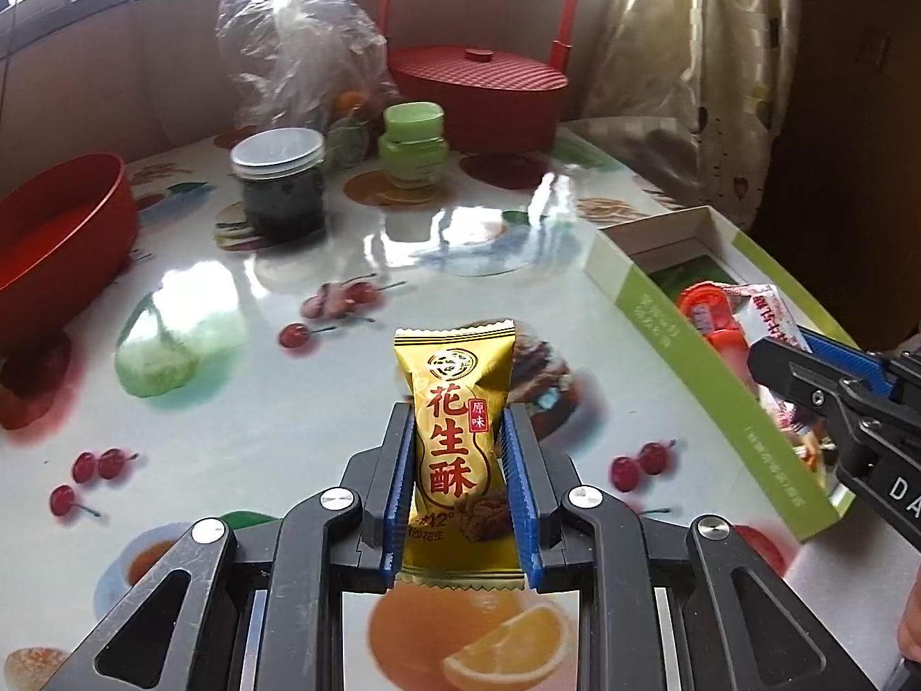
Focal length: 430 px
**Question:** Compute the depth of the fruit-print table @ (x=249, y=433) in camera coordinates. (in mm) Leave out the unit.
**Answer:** 189

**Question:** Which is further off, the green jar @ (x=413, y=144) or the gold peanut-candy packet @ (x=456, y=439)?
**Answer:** green jar

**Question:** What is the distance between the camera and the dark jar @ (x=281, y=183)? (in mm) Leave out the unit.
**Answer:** 278

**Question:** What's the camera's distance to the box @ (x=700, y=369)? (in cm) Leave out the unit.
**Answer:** 21.9

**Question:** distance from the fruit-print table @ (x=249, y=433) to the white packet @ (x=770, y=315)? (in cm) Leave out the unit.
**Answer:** 24.2

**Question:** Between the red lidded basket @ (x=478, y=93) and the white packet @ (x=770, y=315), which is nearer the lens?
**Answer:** white packet

